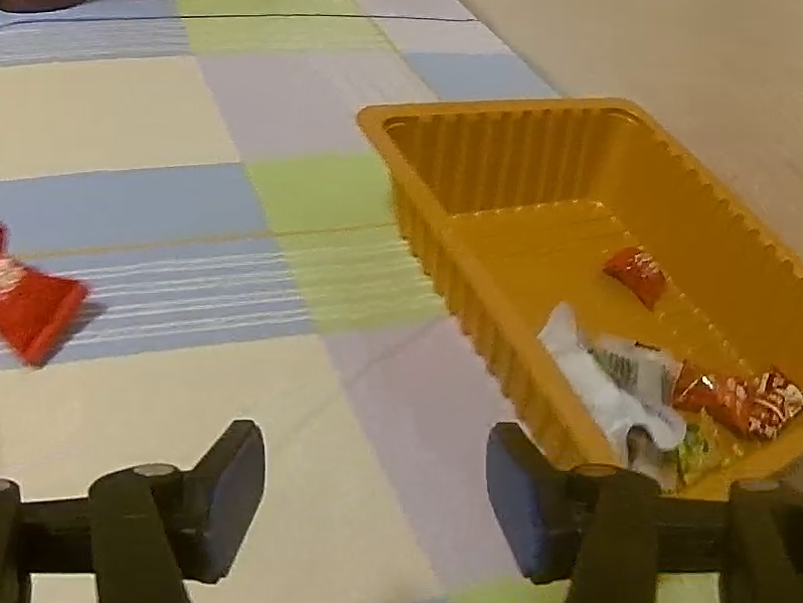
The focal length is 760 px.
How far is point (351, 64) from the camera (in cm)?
58.8
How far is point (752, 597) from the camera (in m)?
0.067
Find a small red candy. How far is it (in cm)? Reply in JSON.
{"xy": [630, 265], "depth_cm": 43.1}
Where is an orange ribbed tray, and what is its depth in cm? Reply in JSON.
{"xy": [512, 196], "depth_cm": 46.9}
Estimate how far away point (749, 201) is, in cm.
45.8
